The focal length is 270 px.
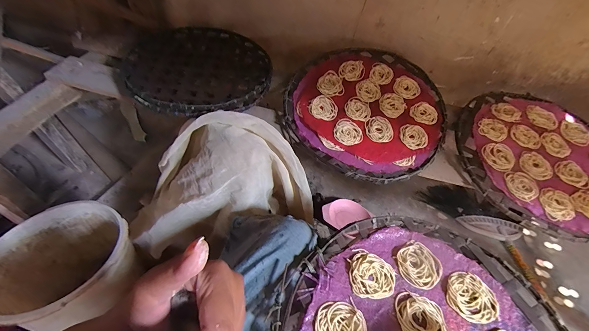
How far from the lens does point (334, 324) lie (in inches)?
14.07

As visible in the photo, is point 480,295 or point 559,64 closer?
point 480,295

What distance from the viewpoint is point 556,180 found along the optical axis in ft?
1.962

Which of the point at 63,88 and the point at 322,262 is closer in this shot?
the point at 322,262

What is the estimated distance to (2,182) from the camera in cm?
55.3

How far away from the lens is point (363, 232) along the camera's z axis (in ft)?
1.473

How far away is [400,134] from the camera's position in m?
0.641

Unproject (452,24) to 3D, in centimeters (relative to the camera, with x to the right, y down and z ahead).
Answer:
(46.3, -41.3, 78.3)

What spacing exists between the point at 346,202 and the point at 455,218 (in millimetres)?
392

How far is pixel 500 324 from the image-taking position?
38.5 centimetres

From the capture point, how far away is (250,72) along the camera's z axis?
0.736 m

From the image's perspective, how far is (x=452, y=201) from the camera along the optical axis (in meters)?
0.962

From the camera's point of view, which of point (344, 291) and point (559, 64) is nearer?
point (344, 291)

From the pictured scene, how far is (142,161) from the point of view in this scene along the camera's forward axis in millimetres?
1027

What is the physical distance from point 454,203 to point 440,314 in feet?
2.240

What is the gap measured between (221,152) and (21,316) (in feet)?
1.270

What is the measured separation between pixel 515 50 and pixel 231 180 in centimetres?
89.4

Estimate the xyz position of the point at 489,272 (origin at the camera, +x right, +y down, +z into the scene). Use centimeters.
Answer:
(31.4, 17.2, 43.1)

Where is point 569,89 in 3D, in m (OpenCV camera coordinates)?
(0.838, -0.233, 0.814)

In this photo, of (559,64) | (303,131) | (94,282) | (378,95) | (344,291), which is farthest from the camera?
(559,64)

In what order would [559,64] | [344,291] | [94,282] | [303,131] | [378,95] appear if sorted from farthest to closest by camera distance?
[559,64] → [378,95] → [303,131] → [94,282] → [344,291]

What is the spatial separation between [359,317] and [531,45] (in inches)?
35.42

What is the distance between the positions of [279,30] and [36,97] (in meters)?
0.717
